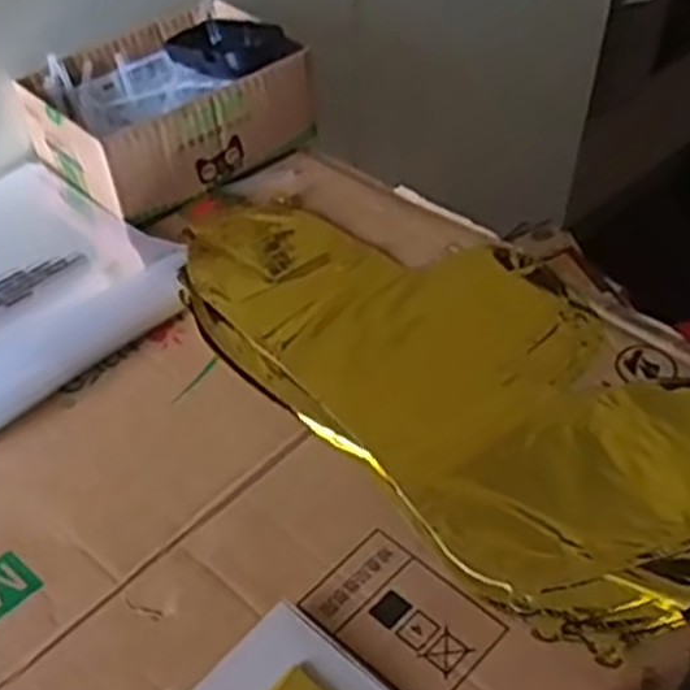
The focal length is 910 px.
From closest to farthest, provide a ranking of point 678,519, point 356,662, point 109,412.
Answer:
point 356,662, point 678,519, point 109,412

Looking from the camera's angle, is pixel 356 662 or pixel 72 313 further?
pixel 72 313

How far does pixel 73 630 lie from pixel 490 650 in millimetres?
215

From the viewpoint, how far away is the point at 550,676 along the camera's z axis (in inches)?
17.20

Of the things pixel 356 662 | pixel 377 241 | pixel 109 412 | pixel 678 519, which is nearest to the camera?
pixel 356 662

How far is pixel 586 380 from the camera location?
583mm

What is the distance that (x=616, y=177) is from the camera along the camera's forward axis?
2.008 metres

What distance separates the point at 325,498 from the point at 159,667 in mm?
133

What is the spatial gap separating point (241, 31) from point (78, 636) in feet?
1.641

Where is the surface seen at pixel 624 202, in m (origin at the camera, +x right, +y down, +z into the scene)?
(0.597, -0.292, 2.041)

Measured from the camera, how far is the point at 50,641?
44.8cm

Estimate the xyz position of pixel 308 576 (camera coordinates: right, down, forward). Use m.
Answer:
(-0.019, 0.125, 0.477)

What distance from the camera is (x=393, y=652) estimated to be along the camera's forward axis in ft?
1.465

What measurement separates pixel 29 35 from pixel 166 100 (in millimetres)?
116

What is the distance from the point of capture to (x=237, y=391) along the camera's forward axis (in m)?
0.570

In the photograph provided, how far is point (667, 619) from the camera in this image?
18.24 inches

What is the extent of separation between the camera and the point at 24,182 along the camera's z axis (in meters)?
0.726

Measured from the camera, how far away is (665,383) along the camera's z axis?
1.905ft

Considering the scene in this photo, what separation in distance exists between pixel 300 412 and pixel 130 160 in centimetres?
23.5

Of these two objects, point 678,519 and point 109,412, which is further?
point 109,412

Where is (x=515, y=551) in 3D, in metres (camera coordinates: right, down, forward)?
(0.093, 0.113, 0.488)

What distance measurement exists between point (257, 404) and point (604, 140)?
1.586 m

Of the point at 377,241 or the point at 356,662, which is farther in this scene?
the point at 377,241
